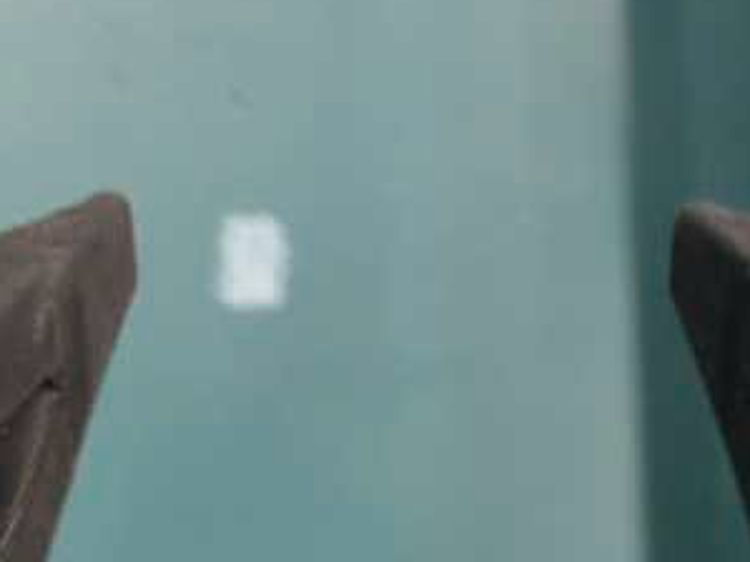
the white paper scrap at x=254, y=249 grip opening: 13mm
